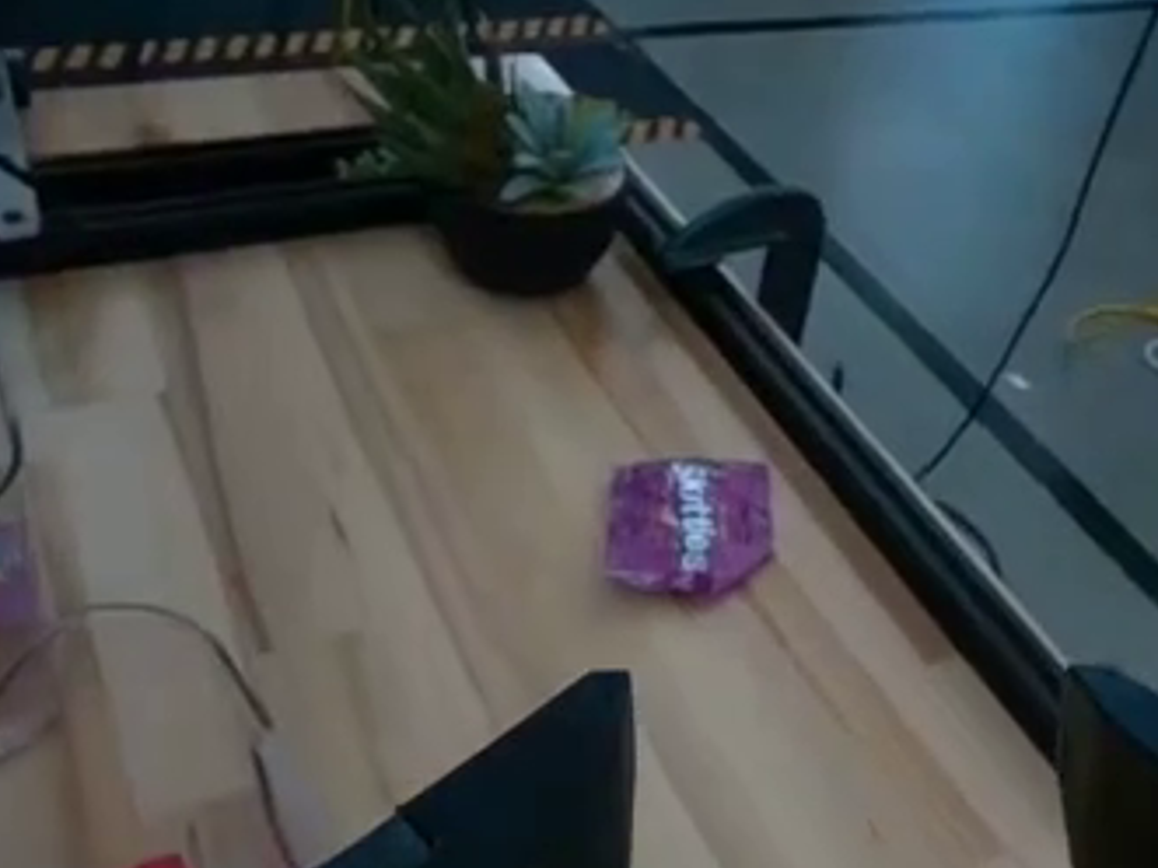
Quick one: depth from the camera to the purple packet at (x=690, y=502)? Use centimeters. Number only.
46.9
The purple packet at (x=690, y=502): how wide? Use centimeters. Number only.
6.6
